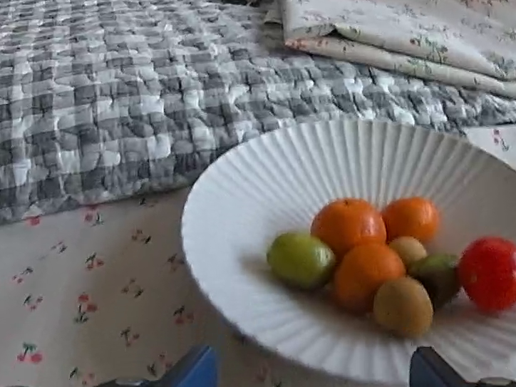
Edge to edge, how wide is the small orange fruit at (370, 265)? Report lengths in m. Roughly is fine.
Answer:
0.02m
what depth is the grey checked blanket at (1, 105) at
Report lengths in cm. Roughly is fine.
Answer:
32cm
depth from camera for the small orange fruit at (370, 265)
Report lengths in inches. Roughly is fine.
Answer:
10in
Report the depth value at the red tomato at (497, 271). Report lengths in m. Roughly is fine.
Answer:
0.24m
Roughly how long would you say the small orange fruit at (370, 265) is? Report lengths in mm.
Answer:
38mm
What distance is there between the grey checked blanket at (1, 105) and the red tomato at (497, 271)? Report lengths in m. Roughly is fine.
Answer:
0.34m
